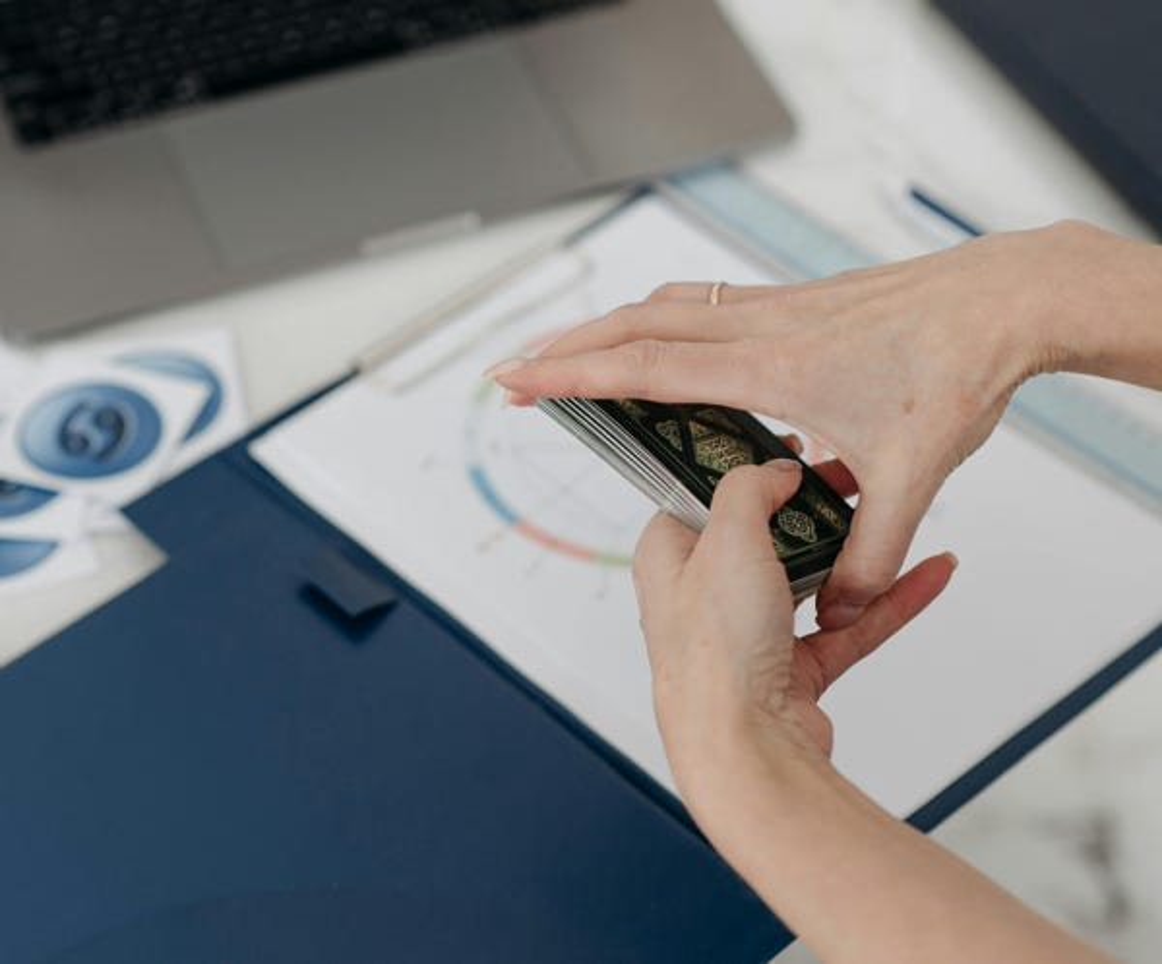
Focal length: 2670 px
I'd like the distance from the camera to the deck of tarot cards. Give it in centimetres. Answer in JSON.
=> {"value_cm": 89.6}
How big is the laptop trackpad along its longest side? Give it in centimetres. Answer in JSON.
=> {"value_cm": 16.1}
